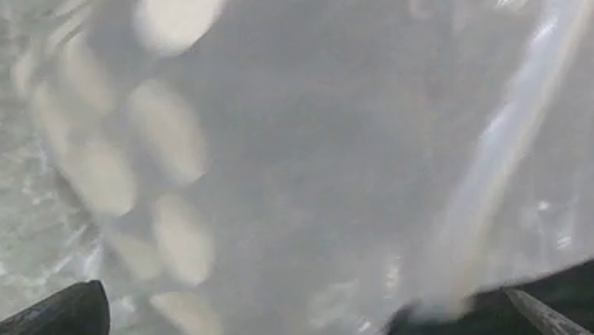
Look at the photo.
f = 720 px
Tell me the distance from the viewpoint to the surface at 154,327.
Approximately 34.1 cm.
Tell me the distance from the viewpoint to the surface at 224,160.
Approximately 36.1 cm.
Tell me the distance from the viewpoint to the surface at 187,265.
Approximately 35.2 cm.
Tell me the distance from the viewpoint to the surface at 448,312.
Approximately 17.2 cm.
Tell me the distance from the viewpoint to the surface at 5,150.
Approximately 32.7 cm.
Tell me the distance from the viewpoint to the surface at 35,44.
Approximately 34.1 cm.
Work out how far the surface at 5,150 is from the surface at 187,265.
Approximately 9.8 cm.
